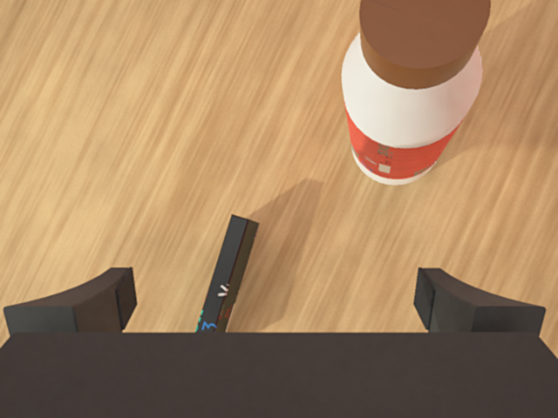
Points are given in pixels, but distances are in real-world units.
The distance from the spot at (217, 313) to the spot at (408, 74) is 14.1 cm.
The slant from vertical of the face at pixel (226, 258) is 90 degrees.
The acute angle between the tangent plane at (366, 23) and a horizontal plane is 0 degrees.
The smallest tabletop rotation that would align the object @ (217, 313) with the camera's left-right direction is 73 degrees.
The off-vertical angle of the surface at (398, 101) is 20 degrees.
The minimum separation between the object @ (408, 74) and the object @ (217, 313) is 5.7 cm.
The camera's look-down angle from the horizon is 77 degrees.
